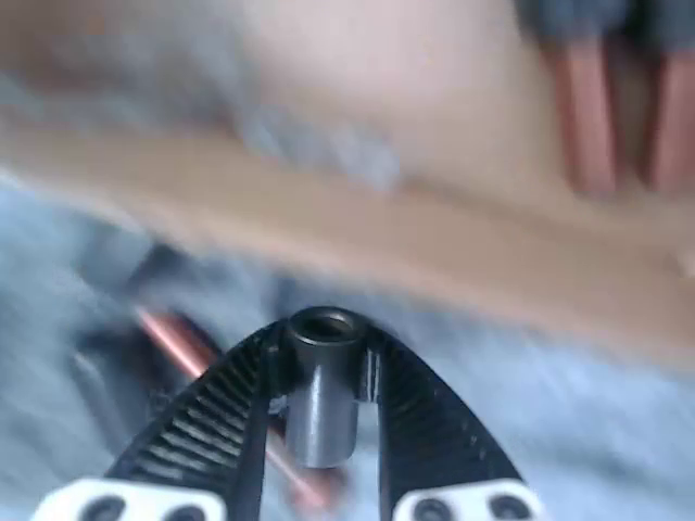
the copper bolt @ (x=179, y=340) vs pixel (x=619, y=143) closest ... pixel (x=619, y=143)
